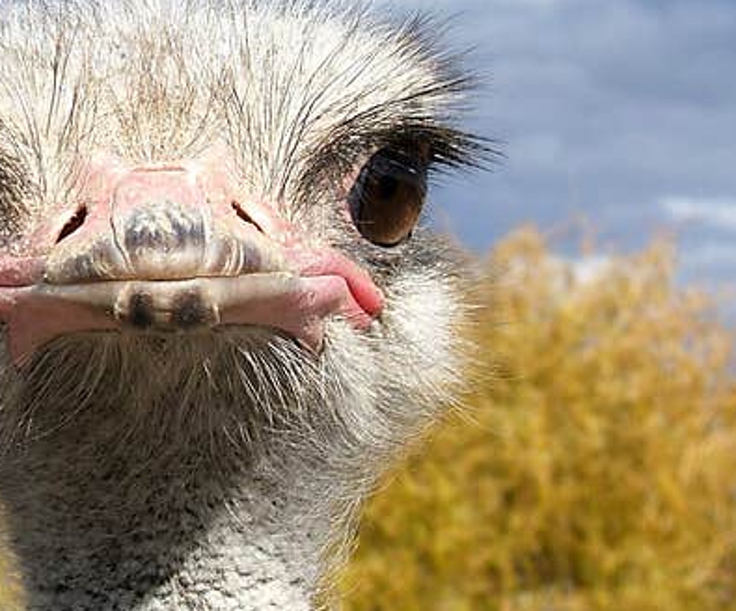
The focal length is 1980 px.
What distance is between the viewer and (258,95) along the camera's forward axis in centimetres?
181

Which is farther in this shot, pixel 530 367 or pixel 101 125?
pixel 530 367

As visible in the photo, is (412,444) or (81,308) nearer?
(81,308)

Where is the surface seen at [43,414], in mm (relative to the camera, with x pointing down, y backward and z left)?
(103, -1858, 307)

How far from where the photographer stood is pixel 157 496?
185 cm

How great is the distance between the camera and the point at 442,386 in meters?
2.13

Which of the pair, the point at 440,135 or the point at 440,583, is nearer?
the point at 440,135

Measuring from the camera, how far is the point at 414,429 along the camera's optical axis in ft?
7.03

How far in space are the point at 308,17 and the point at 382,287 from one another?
310mm

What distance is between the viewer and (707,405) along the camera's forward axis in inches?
460

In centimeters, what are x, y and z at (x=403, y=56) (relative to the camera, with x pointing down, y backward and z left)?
(-25, -205, -4)

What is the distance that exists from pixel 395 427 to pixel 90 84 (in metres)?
0.53

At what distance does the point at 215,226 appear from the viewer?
5.01 ft

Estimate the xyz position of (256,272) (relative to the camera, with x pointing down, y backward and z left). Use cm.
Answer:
(-3, -154, 9)

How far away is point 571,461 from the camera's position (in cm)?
1113

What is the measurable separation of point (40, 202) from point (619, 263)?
10.6m

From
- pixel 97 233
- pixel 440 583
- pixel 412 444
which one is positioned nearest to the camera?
pixel 97 233

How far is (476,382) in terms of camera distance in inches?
91.6

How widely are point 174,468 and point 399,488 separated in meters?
9.05

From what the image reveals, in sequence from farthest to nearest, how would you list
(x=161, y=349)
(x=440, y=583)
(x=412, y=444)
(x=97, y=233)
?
1. (x=440, y=583)
2. (x=412, y=444)
3. (x=161, y=349)
4. (x=97, y=233)

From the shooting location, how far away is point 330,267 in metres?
1.81

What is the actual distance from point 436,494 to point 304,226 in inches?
355

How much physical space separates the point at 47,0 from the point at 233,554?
668mm
